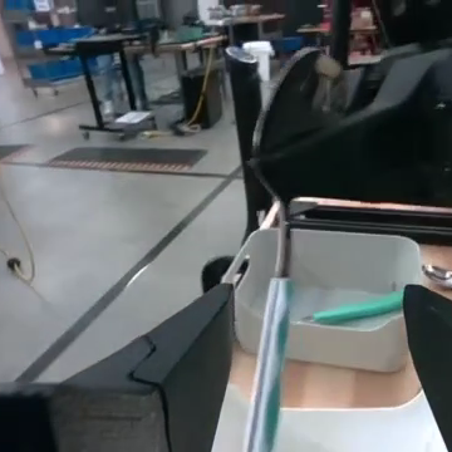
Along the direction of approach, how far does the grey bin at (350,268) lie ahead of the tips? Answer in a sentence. The gripper's remaining advance to be level with the grey bin at (350,268) is 34.9 cm.
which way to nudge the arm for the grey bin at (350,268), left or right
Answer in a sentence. To line up with the grey bin at (350,268), the gripper must shift right.
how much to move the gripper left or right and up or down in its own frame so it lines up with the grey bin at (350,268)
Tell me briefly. You'd move 7.0 cm to the right and 15.5 cm down.
